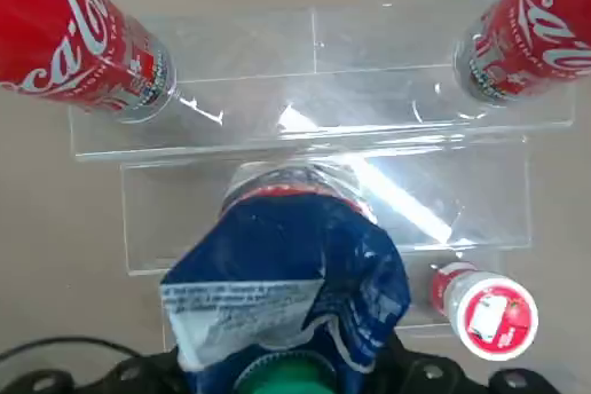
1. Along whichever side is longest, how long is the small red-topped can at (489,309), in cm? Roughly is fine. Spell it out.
nine centimetres
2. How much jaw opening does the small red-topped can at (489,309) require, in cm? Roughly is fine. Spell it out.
five centimetres
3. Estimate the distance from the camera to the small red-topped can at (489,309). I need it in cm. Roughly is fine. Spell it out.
twenty-nine centimetres
